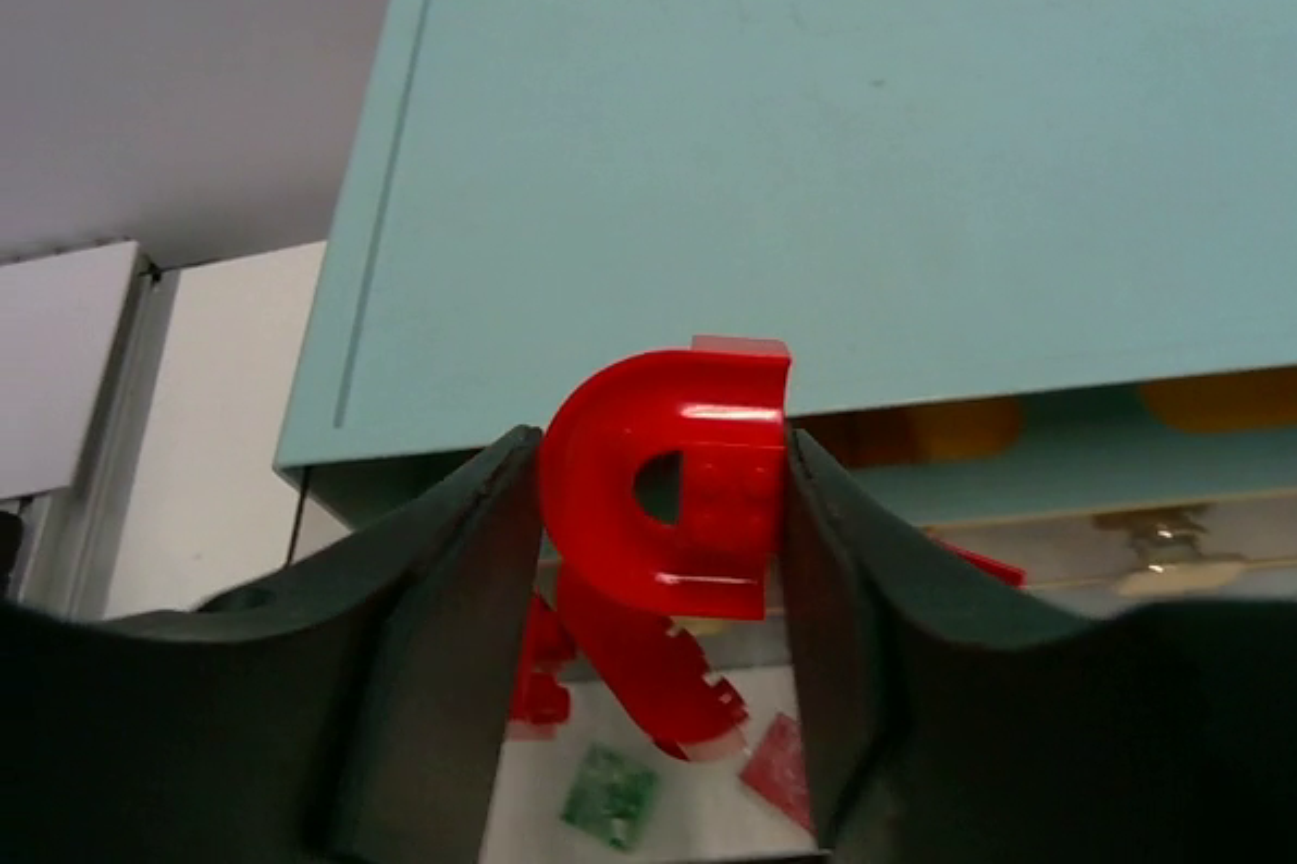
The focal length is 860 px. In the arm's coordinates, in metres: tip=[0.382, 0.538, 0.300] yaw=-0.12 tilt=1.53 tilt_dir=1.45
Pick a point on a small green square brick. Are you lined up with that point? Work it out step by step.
Small green square brick: pixel (612, 797)
Where the gripper would land, going straight down: (660, 449)
Gap right in the picture ≈ -0.053 m
Gap up in the picture ≈ -0.012 m
Picture right, in the arm's axes = (cos(yaw), sin(yaw)) = (cos(-0.12), sin(-0.12)) = (0.993, -0.120)
Picture up, in the arm's axes = (-sin(yaw), cos(yaw)) = (0.120, 0.993)
Move = gap right * picture right + gap up * picture up = -0.053 * (0.993, -0.120) + (-0.012) * (0.120, 0.993) = (-0.054, -0.006) m
Goal = tip + move = (0.382, 0.538) + (-0.054, -0.006) = (0.328, 0.532) m
Length of the move = sqrt((-0.054)^2 + (-0.006)^2) = 0.054 m
Lined up (within 0.02 m)? 0.054 >= 0.02, so no
